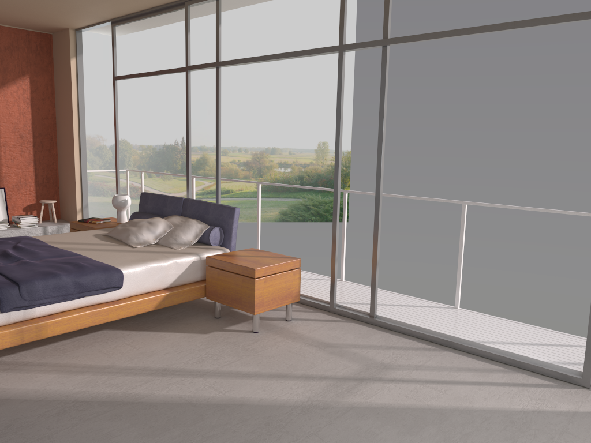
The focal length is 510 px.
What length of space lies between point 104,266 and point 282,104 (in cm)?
2164

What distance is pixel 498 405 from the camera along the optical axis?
315 cm

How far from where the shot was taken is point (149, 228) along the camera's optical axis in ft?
16.4

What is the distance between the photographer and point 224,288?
4.38m

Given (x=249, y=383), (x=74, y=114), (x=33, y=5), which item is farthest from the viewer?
(x=74, y=114)

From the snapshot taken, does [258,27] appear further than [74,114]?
Yes

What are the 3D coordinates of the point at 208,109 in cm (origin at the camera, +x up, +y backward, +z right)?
(530, -2431, -413)

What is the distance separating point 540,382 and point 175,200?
387cm

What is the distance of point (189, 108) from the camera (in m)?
5.96

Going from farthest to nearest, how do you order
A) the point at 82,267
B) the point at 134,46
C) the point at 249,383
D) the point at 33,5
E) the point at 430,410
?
the point at 134,46, the point at 33,5, the point at 82,267, the point at 249,383, the point at 430,410

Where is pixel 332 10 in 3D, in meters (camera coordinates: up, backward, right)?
(10.11, -24.47, 1.75)

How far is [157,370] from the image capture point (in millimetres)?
3517

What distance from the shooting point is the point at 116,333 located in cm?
417

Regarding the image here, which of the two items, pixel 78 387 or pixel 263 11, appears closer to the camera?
pixel 78 387

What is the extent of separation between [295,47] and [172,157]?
25.9ft

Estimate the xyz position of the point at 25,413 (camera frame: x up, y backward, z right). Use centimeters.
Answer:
(-110, -293, -155)

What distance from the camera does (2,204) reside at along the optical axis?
7.56 m

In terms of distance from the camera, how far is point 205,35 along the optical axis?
78.0 ft

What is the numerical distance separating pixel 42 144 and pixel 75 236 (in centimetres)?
341

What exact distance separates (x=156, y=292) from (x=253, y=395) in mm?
1482

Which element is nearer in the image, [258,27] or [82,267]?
[82,267]

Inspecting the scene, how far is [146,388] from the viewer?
10.7ft

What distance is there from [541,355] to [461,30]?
2443mm
